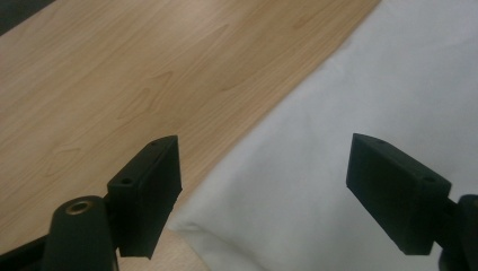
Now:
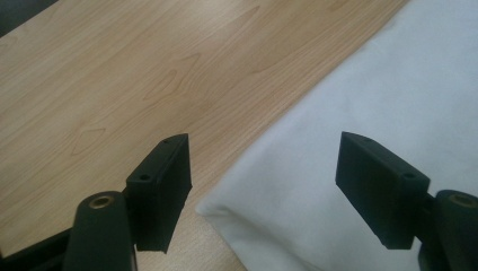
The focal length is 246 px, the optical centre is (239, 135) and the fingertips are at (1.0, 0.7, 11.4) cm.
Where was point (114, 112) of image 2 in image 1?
[88, 131]
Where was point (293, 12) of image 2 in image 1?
[260, 31]
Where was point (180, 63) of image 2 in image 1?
[153, 82]
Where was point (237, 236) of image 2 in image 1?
[208, 249]
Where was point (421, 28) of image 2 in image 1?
[373, 47]
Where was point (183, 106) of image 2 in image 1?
[156, 124]
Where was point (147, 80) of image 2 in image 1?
[120, 99]
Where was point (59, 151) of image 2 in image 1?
[33, 173]
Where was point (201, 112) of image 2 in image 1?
[173, 130]
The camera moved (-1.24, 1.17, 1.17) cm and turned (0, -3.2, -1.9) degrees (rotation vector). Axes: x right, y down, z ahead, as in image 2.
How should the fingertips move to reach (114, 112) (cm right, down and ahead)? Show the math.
In image 1: (88, 131)
Lens distortion: small
With the camera's turn undone = (88, 131) rotated by (0, 3.2, 1.9) degrees = (107, 127)
Disparity in y = 127 - 112 = 15 px
Pixels from centre = 127 - 135 = -8 px
Depth = (focal length · move down - pixels from centre · move ahead) / disparity = (246 · 1.17 - (-8) · 1.17) / 15 = (287.82 - (-9.36)) / 15 = 297.18 / 15 = 19.8 cm
Right of the camera = (x - centre x) · depth / focal length = (114 - 239) · 19.8 / 246 = -10.1 cm
Down from the camera = (y - centre y) · depth / focal length = (112 - 135) · 19.8 / 246 = -1.9 cm
Offset = (right, down, depth) - fingertips = (-10.1, -1.9, 19.8) - (1.0, 0.7, 11.4) = (-11.1, -2.6, 8.4) cm
If I closed now, would that point be between the fingertips? no
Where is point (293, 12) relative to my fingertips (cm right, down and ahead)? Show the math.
In image 1: (260, 31)
Lens distortion: small
With the camera's turn undone = (260, 31) rotated by (0, 3.2, 1.9) degrees = (277, 31)
Disparity in y = 31 - 12 = 19 px
Pixels from centre = 31 - 135 = -104 px
Depth = (focal length · move down - pixels from centre · move ahead) / disparity = (246 · 1.17 - (-104) · 1.17) / 19 = (287.82 - (-121.68)) / 19 = 409.5 / 19 = 21.6 cm
Right of the camera = (x - centre x) · depth / focal length = (293 - 239) · 21.6 / 246 = 4.7 cm
Down from the camera = (y - centre y) · depth / focal length = (12 - 135) · 21.6 / 246 = -10.8 cm
Offset = (right, down, depth) - fingertips = (4.7, -10.8, 21.6) - (1.0, 0.7, 11.4) = (3.7, -11.5, 10.2) cm
If I closed now, would that point be between the fingertips? no
